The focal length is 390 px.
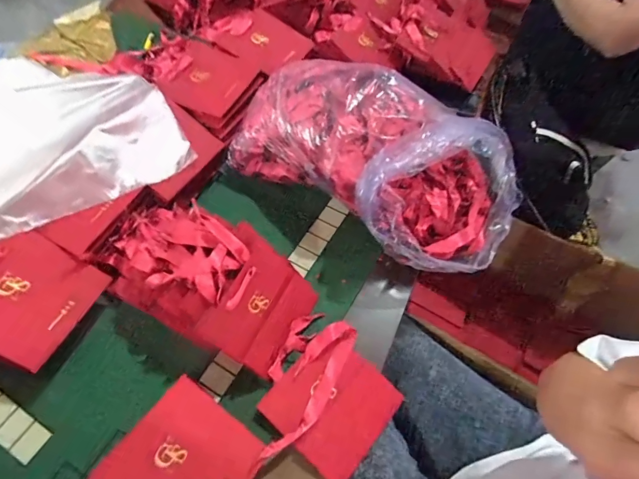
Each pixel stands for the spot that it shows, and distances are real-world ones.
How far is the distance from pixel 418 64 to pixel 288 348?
0.632 metres

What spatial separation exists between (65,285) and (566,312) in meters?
0.947

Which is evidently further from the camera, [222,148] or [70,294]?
[222,148]

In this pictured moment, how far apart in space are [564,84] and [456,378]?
2.266ft

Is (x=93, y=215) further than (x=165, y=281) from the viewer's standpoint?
Yes

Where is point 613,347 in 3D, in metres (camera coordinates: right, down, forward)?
(0.268, 0.099, 0.352)

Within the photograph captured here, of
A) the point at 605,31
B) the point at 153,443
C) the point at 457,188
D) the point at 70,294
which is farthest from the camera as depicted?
the point at 605,31

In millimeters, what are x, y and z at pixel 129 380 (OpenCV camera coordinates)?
(-253, 187, 513)

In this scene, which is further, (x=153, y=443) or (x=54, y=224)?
(x=54, y=224)

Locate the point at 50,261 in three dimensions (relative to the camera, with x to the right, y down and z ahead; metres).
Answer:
(-0.352, 0.029, 0.504)

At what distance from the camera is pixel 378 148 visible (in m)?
0.532

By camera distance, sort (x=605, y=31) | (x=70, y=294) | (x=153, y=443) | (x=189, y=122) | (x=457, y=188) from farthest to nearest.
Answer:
(x=605, y=31)
(x=189, y=122)
(x=457, y=188)
(x=70, y=294)
(x=153, y=443)

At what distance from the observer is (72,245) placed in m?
0.518

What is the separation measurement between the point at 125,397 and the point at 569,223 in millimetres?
972

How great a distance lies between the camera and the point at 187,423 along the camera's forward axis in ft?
1.457

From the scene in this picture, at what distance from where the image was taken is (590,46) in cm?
78.9

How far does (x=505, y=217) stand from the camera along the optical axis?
1.995 feet

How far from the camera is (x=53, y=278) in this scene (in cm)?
50.2

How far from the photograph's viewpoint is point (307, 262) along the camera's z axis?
61.3cm

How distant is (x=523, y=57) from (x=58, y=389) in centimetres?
98.5

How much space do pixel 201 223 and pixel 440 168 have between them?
13.53 inches

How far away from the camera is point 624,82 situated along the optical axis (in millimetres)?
867

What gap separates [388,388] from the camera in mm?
522
